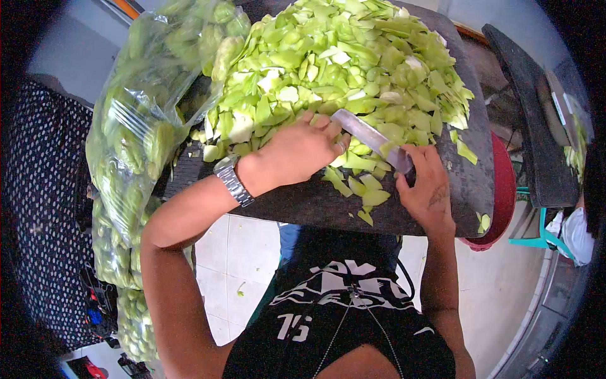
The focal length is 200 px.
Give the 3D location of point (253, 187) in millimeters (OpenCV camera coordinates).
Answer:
(-62, 0, 246)

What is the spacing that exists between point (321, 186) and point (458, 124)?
1.117ft

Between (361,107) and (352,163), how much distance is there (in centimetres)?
11.5

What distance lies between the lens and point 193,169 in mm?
419

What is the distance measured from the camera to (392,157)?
13.15 inches

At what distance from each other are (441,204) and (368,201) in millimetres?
138

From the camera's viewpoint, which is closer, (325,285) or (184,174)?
(325,285)

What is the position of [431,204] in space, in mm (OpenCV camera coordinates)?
(195, 24, 247)

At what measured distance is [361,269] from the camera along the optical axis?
37.9 centimetres

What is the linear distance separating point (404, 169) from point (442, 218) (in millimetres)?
126

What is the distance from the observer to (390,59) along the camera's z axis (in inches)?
12.15

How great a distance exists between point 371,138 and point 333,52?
0.629 ft

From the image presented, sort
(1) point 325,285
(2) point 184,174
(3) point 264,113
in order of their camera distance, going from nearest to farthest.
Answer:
(1) point 325,285 < (3) point 264,113 < (2) point 184,174

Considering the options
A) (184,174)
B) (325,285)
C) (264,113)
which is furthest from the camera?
(184,174)

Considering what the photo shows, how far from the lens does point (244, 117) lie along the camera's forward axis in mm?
390

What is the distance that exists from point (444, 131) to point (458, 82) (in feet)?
0.511

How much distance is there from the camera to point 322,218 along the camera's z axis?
371mm

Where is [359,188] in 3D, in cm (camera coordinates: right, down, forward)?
(10.6, 0.1, 35.0)

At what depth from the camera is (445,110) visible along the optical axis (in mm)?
311

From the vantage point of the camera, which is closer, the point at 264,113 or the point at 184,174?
the point at 264,113

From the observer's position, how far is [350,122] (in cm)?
34.9

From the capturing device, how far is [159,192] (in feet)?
1.352
